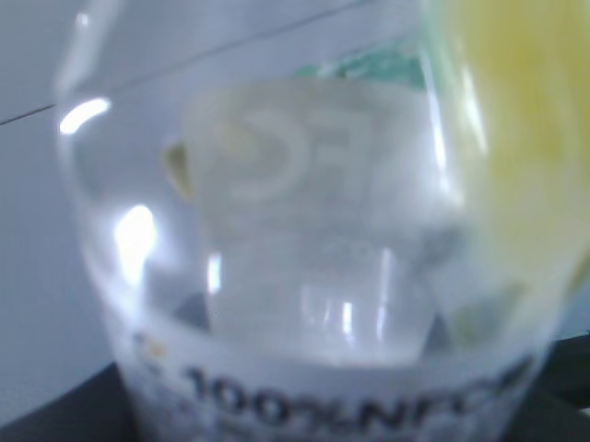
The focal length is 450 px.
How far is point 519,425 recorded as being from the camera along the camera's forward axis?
0.210 ft

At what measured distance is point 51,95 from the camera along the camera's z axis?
25.6 centimetres

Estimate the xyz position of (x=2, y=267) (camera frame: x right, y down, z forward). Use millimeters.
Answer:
(-149, 30, 229)

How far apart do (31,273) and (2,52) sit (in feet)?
0.412

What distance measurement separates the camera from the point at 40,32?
0.845 ft

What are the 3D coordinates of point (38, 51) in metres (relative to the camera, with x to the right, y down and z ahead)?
(-0.146, -0.089, 0.257)

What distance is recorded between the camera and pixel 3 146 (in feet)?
0.800

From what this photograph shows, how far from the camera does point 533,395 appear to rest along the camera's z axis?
7.4 centimetres

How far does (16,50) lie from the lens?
10.05 inches

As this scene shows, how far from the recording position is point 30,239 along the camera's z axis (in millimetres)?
234

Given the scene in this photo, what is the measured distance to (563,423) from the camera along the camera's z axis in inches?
2.55

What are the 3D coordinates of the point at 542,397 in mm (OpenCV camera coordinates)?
(39, 30, 73)

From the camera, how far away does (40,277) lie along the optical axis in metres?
0.230
